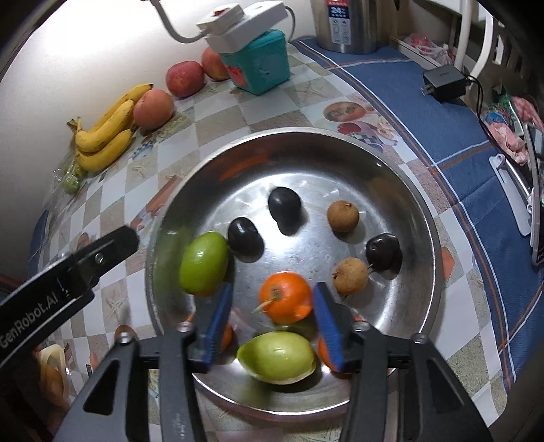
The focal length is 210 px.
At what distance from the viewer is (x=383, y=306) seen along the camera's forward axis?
0.14 m

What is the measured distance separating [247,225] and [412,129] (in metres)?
0.22

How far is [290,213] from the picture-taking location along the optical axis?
0.546 feet

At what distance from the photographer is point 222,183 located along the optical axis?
7.67 inches

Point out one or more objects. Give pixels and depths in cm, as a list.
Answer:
- tangerine (286, 298): 12.0 cm
- green fruit (277, 357): 11.5 cm

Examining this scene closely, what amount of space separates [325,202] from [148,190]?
22.0 centimetres

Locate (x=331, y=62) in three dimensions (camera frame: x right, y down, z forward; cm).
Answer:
(10.3, -29.2, 25.4)

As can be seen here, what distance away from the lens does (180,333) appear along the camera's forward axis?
0.07 metres

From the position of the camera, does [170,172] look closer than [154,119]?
Yes

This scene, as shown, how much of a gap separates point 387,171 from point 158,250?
20.6cm

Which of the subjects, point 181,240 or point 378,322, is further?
point 181,240

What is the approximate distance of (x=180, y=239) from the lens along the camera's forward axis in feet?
0.60

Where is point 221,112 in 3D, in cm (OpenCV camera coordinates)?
(-7.0, -17.2, 25.4)

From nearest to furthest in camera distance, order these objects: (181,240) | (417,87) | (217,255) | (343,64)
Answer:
1. (217,255)
2. (181,240)
3. (417,87)
4. (343,64)

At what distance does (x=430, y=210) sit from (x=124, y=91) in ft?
1.83

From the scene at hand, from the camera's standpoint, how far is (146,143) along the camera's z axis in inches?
10.90

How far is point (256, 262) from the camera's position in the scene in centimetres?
17.5

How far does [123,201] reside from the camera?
24.6 cm
